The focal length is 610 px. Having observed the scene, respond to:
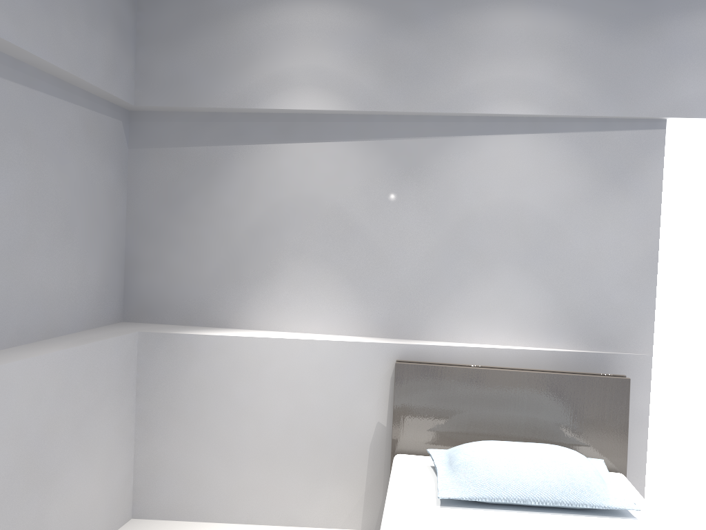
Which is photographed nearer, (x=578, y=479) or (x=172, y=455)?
(x=578, y=479)

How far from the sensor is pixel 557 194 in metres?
2.91

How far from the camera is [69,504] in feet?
8.04

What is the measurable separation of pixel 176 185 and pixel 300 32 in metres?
0.99

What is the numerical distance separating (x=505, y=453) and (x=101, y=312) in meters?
1.99

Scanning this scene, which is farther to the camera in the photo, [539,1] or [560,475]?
[539,1]

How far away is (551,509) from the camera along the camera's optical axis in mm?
2219

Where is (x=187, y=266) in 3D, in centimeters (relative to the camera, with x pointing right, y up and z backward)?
(-85, -1, -315)

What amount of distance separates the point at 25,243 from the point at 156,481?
1.28 meters

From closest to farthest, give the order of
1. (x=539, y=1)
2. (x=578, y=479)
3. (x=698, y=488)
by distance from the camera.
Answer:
1. (x=578, y=479)
2. (x=539, y=1)
3. (x=698, y=488)

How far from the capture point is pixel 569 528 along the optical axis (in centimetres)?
208

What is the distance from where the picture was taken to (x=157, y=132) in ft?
10.4

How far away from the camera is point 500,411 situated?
2741 millimetres

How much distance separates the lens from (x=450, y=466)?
238 cm

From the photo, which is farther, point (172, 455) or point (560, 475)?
point (172, 455)

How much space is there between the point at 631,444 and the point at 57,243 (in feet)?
9.04

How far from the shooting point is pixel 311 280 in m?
3.07

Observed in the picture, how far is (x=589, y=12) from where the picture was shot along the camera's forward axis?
2.83 m

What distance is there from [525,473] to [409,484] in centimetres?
45

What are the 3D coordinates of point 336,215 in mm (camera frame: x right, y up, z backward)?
(-81, 246, -3046)

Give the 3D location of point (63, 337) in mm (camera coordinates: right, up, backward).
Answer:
(-1256, -313, -2654)

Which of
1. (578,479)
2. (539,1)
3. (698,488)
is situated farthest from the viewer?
(698,488)

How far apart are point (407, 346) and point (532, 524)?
100 centimetres
